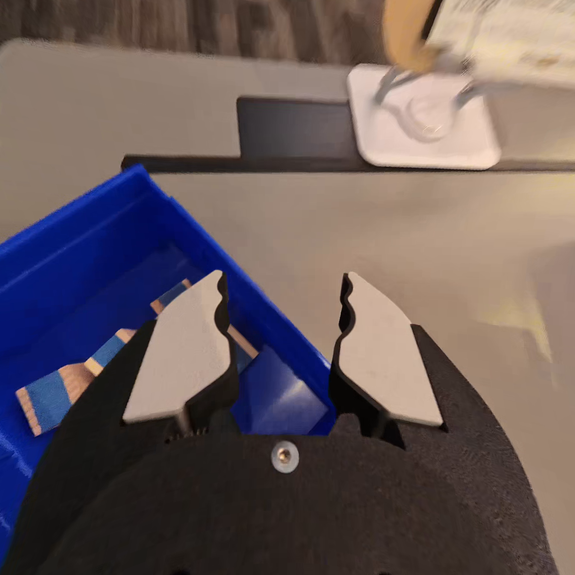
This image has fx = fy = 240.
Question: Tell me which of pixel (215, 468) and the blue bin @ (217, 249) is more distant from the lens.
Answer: blue bin @ (217, 249)

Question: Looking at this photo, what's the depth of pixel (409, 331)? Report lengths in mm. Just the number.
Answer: 87

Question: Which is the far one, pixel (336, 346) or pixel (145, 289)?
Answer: pixel (145, 289)

